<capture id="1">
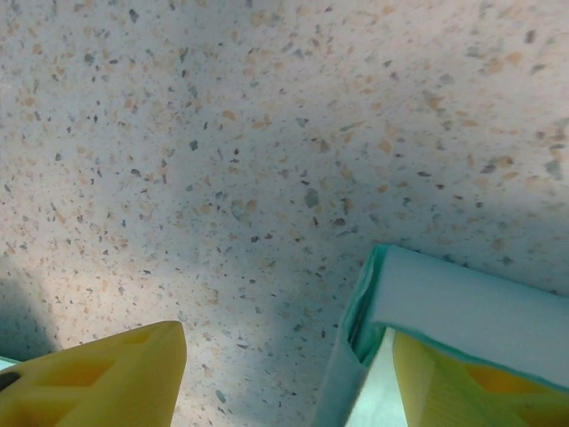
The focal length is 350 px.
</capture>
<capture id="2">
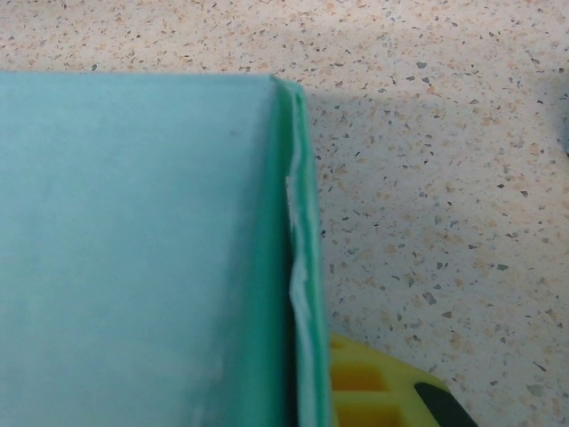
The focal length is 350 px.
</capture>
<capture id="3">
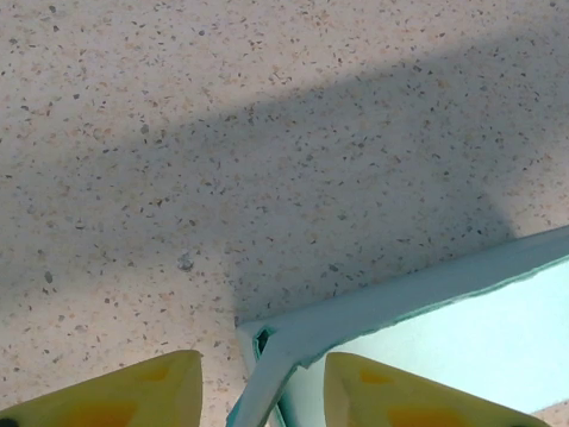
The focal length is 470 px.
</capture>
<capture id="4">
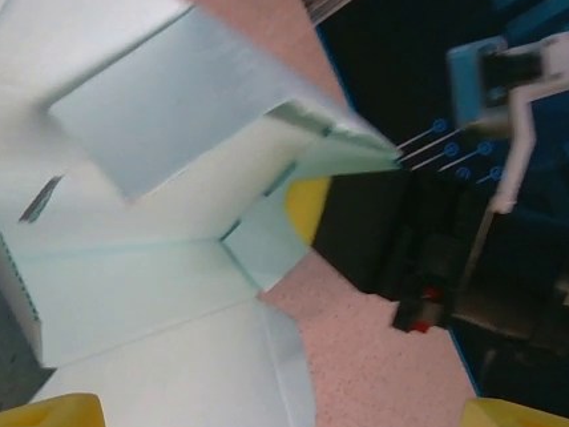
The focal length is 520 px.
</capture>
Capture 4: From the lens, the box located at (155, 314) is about 0.211m away.
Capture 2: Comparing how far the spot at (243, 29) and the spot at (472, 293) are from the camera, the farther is the spot at (243, 29).
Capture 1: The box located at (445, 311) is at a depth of 0.073m.
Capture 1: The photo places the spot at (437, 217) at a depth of 0.084m.
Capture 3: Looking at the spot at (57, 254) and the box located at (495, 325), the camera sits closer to the box located at (495, 325).
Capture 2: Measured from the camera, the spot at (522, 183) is 0.132m away.
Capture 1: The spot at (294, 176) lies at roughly 0.094m from the camera.
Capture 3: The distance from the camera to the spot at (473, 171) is 0.257m.
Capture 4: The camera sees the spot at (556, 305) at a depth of 0.206m.
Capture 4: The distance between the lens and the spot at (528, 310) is 0.209m.
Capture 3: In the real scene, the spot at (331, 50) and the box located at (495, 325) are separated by 0.178m, point to point.
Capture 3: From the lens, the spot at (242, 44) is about 0.250m away.
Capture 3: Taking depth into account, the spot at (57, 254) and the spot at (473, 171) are 0.218m apart.
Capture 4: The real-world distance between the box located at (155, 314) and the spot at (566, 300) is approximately 0.165m.
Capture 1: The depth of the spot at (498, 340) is 0.069m.
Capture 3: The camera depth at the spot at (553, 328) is 0.134m.
